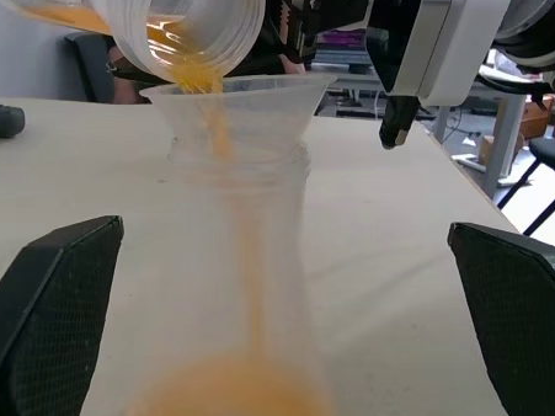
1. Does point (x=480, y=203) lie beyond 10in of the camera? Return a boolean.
true
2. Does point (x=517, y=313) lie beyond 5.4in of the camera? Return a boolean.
false
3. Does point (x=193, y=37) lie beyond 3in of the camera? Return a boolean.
true
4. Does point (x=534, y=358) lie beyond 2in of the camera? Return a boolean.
true
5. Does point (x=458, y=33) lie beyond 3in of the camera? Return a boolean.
true
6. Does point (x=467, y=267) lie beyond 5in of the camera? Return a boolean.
false
